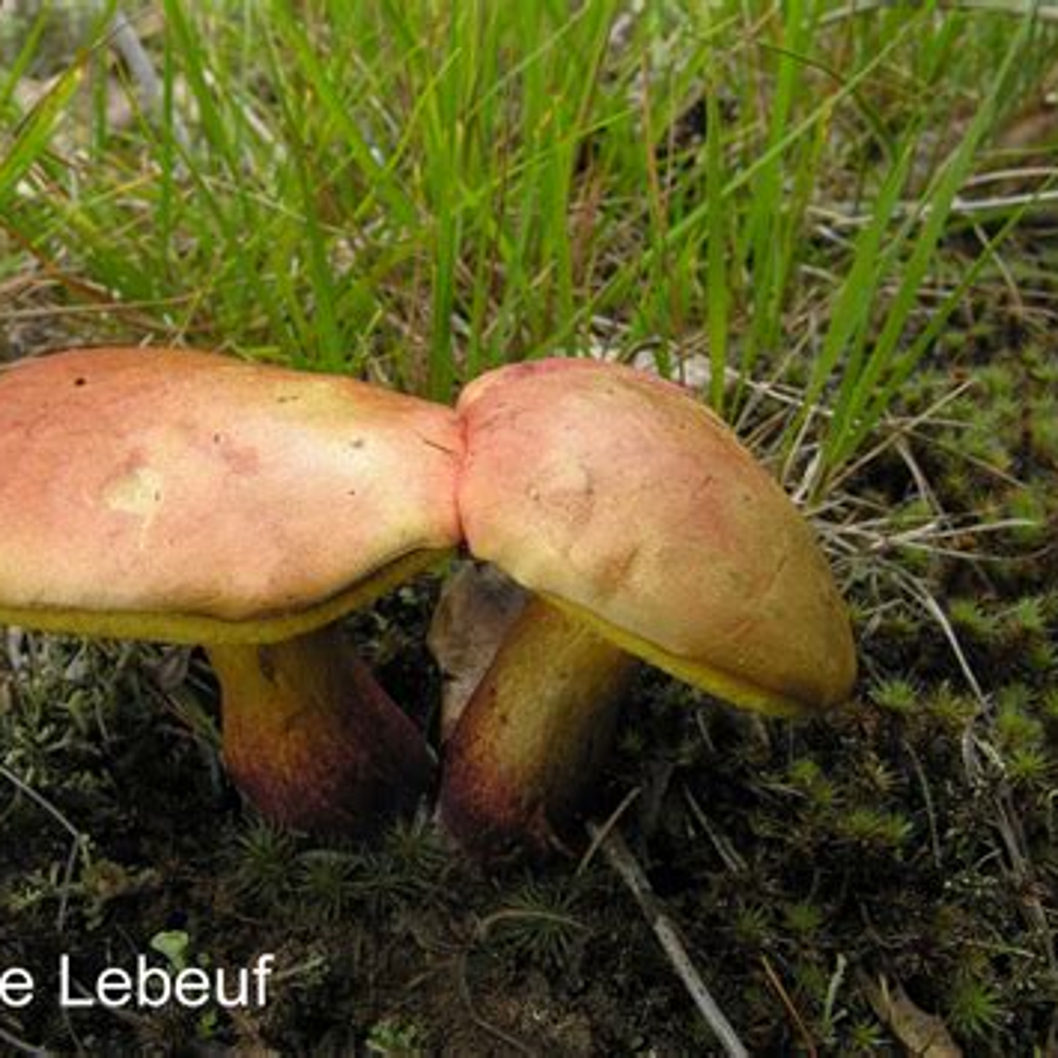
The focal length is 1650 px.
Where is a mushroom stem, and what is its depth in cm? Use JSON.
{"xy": [531, 734], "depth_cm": 29.7}
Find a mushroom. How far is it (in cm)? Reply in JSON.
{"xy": [195, 540], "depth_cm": 23.8}
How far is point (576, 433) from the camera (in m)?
0.251
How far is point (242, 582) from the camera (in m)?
0.235
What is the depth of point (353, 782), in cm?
30.7
